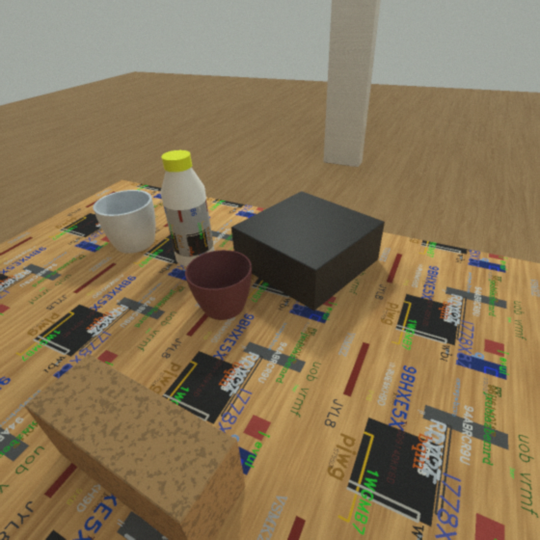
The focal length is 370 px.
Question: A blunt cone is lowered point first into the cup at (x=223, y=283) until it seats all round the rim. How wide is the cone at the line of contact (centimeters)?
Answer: 6

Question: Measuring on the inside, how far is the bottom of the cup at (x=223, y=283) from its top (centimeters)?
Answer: 4

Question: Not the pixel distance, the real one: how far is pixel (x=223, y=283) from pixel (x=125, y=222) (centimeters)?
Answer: 15

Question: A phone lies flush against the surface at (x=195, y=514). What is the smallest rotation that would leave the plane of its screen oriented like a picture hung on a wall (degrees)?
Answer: 0

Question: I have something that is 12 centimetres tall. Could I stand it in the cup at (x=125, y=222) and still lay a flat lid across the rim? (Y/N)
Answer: N.

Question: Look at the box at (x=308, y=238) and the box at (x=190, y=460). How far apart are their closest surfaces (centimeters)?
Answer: 18

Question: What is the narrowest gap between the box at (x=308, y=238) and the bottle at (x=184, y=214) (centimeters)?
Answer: 3

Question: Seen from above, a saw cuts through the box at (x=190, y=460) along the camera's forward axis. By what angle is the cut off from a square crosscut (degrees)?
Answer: 31

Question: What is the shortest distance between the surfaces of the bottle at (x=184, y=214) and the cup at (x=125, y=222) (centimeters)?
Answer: 3

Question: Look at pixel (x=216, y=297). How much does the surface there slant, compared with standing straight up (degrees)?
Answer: 6

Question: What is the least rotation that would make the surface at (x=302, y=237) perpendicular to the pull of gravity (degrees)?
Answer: 0

